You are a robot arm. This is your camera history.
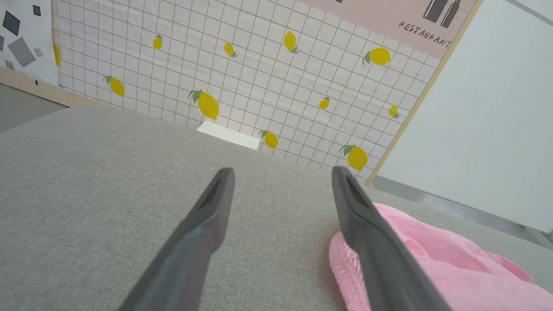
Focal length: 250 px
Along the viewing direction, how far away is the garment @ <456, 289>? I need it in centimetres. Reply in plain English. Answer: 23.2 centimetres or so.
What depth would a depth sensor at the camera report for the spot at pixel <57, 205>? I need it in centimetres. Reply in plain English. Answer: Maybe 22.1 centimetres.
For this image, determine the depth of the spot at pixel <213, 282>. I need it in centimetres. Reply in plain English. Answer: Around 20.4 centimetres.
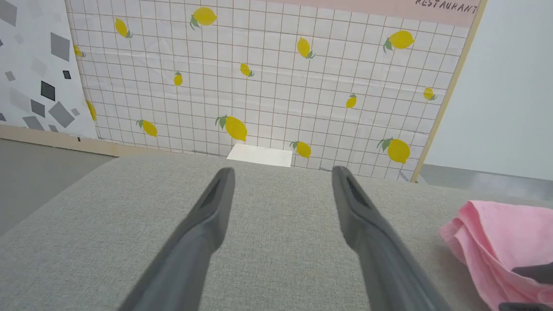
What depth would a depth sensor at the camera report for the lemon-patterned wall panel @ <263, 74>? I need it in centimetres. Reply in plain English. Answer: It's roughly 84.3 centimetres from the lens.
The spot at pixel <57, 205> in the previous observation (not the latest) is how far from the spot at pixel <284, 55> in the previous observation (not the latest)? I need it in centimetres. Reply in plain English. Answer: Around 75.4 centimetres, point to point.
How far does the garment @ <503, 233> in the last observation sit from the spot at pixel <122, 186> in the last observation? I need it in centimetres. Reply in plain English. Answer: Roughly 44.8 centimetres in a straight line.
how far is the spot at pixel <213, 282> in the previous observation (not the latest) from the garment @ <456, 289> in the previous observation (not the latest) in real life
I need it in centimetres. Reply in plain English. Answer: Roughly 22.6 centimetres in a straight line.
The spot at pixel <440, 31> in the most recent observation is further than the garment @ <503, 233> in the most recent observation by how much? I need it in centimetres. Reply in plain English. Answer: The spot at pixel <440, 31> in the most recent observation sits 49.1 centimetres further back.
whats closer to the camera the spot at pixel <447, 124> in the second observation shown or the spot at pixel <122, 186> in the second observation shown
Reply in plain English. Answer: That's the spot at pixel <122, 186> in the second observation shown.
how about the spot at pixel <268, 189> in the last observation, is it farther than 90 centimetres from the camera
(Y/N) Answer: N
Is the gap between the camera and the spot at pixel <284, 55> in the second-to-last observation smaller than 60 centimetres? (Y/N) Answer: N
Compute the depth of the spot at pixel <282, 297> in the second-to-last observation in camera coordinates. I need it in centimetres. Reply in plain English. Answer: Looks like 21.2 centimetres.
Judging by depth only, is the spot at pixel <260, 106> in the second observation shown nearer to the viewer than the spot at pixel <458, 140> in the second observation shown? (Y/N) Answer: Y
